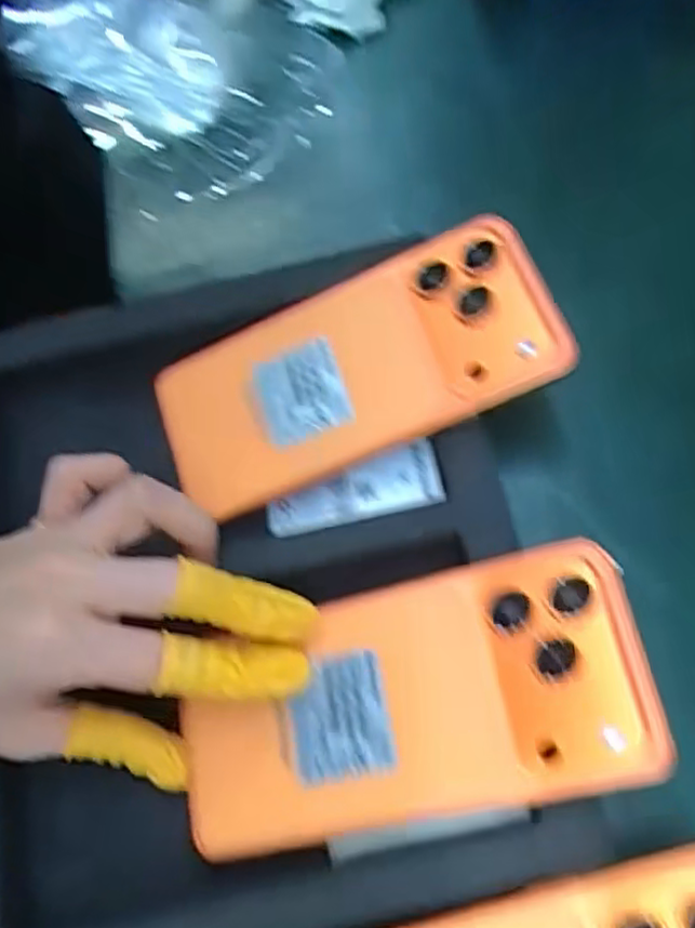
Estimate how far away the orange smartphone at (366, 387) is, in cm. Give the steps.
Edges: (174, 462), (548, 288)
Actual span across the line of sight: about 16.8 cm
Apparent span = sqrt((548 - 174)^2 + (462 - 288)^2) = 412 px
Focal length: about 740 px
Distance from the camera = focal length * actual span / apparent span = 740 * 16.8 / 412 = 30.2 cm
